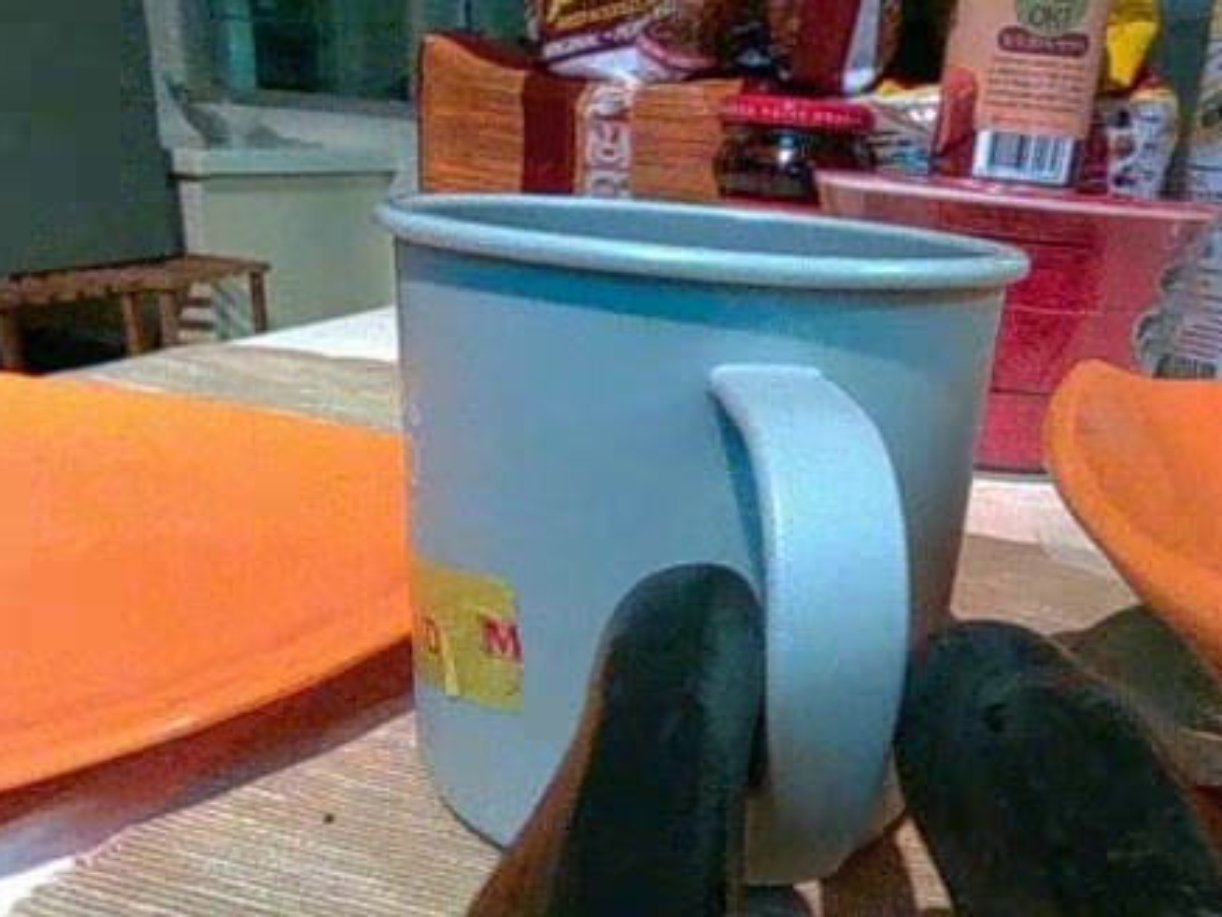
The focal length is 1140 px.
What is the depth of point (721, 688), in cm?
8.8
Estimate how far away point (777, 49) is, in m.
0.453
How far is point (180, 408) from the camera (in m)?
0.292
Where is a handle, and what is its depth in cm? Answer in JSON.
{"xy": [817, 590], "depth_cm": 9.5}
